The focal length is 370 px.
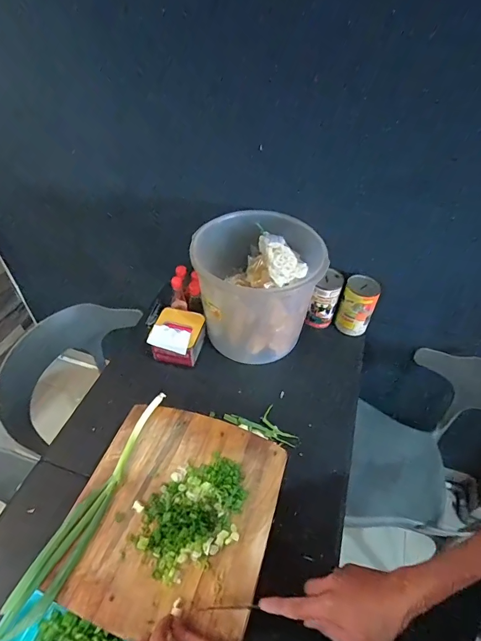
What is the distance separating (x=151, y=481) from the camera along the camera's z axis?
0.572m

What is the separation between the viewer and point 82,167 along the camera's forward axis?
1.089 metres

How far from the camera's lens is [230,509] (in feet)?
1.781

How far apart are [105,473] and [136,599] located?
0.174 meters

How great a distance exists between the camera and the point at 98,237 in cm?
131.6

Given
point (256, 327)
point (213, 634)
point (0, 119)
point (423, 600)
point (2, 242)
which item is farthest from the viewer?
point (2, 242)

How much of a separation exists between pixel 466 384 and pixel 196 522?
87.3 cm

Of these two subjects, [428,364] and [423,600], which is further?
[428,364]

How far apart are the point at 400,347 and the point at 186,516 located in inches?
30.87

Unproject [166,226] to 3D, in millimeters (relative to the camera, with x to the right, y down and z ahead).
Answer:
(-236, -299, 1179)

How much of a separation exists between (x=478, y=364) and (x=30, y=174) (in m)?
1.430

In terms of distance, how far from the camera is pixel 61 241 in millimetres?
1350

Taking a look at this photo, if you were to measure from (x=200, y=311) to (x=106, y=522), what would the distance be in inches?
19.49

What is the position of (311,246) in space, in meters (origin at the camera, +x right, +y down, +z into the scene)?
(0.171, -0.178, 0.898)

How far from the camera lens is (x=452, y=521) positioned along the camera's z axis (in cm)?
140.0

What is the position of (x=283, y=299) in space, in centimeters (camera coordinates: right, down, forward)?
(8.8, -4.3, 75.3)

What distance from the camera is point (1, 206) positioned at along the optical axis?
1.265 metres

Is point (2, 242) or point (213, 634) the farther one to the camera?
point (2, 242)

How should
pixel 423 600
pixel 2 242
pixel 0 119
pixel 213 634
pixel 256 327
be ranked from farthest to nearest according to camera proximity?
pixel 2 242
pixel 0 119
pixel 256 327
pixel 213 634
pixel 423 600

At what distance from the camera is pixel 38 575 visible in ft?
1.570

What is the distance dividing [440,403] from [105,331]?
102.2 cm

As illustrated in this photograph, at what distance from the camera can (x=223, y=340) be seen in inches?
35.67

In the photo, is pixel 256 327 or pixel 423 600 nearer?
pixel 423 600
